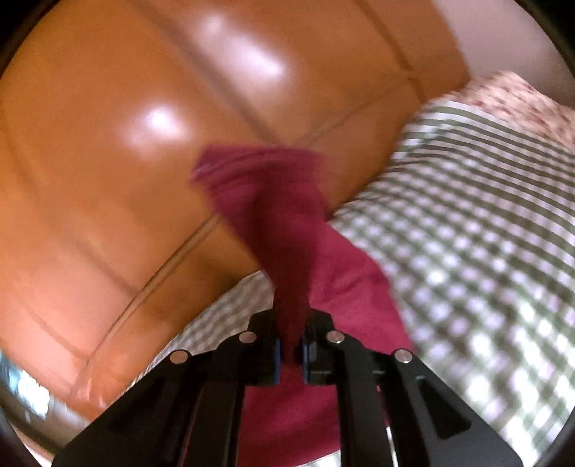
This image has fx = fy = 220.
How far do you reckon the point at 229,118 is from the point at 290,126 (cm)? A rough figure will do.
11
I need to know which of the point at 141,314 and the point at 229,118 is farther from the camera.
point at 141,314
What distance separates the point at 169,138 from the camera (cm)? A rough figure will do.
29
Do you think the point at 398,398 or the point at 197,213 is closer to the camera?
point at 398,398
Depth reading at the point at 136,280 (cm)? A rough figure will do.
35
